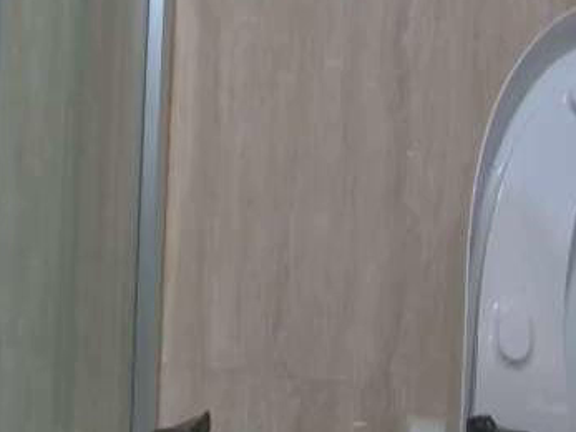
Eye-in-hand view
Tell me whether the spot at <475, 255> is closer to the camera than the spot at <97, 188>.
Yep
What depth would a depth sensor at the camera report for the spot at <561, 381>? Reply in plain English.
The depth of the spot at <561, 381> is 18.1 inches.
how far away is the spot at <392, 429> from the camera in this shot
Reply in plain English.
The estimated depth of the spot at <392, 429> from the camera is 31.9 inches.
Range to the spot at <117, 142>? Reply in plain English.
From the lens, the spot at <117, 142> is about 30.9 inches away.
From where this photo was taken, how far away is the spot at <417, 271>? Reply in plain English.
In camera coordinates, the spot at <417, 271> has a depth of 32.5 inches.
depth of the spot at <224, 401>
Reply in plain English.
From the viewpoint of this photo, the spot at <224, 401> is 32.4 inches away.
